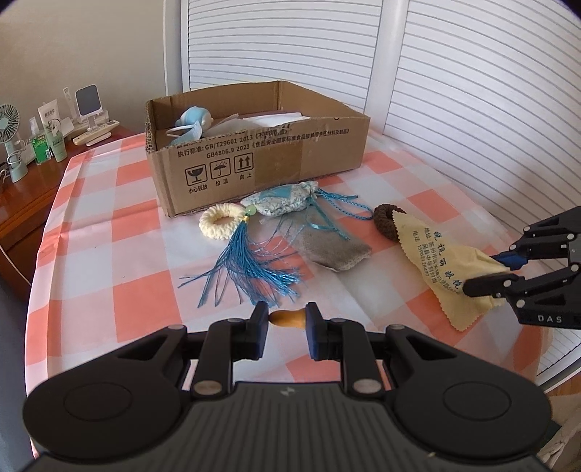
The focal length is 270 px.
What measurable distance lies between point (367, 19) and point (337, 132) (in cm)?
36.8

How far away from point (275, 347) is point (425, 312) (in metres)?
0.123

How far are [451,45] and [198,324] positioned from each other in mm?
544

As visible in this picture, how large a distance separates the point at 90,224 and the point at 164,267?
122 millimetres

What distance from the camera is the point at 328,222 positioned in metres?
0.242

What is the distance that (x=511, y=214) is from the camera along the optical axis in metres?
0.396

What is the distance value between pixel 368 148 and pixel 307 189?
0.196 meters

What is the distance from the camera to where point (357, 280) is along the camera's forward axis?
0.217 meters

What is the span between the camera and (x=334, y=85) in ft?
1.778

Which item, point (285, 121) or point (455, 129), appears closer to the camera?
point (285, 121)

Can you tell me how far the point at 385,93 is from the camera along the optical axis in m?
0.446

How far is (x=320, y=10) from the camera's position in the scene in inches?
17.19

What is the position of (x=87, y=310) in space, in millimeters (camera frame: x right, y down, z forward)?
(-165, 56, 174)

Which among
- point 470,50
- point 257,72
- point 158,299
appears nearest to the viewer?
point 158,299

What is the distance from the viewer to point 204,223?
0.237m

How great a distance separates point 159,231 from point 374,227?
215 mm

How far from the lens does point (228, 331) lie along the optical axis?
3.37 inches

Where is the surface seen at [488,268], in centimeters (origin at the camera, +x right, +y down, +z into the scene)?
(16.9, 2.2, 18.3)

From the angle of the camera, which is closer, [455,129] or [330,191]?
[330,191]

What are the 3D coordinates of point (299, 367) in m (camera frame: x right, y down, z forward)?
(0.007, 0.081, 0.163)

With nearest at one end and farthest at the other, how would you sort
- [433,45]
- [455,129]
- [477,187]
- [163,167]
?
[163,167]
[433,45]
[455,129]
[477,187]

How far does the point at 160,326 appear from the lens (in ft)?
0.578

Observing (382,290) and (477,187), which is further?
(477,187)
